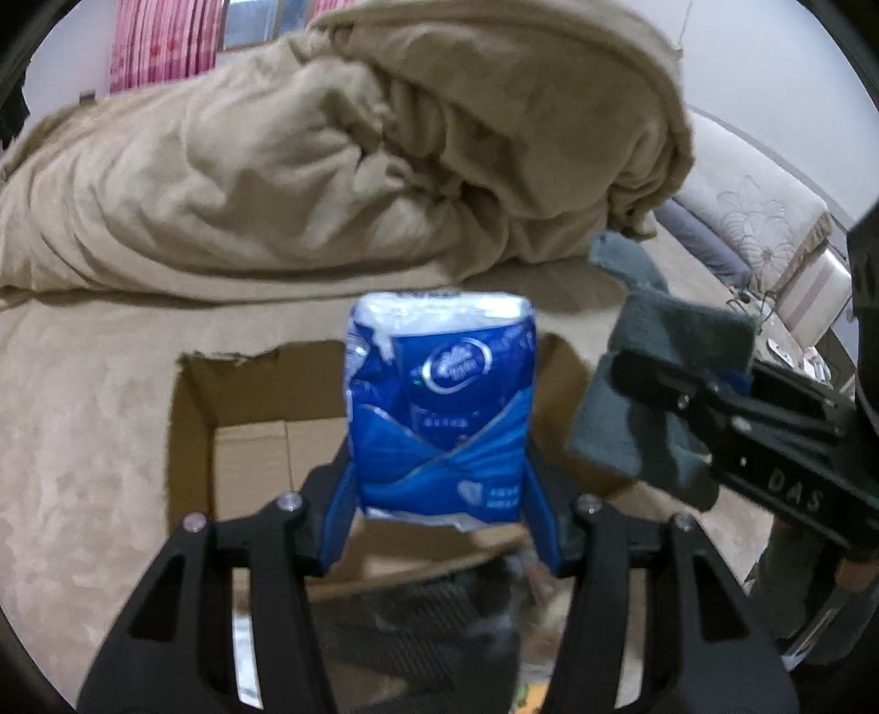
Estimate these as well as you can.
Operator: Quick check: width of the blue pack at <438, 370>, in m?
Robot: 0.053 meters
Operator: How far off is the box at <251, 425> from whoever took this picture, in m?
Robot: 0.193 meters
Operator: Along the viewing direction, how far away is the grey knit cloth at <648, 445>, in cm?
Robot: 12.2 centimeters
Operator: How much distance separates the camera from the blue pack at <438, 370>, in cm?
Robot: 9.5 centimeters
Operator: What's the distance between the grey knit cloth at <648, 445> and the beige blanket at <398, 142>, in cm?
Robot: 32.3 centimeters
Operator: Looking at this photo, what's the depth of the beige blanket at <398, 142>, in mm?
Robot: 283 millimeters
